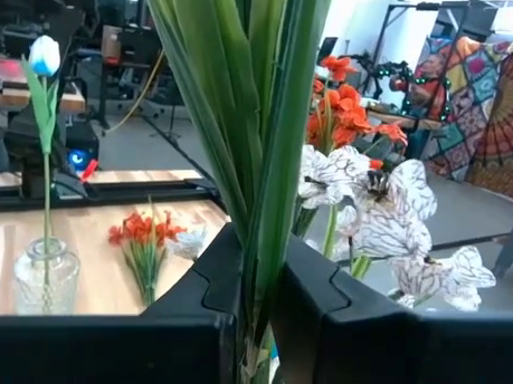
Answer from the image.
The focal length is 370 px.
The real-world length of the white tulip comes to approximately 4.7 centimetres.
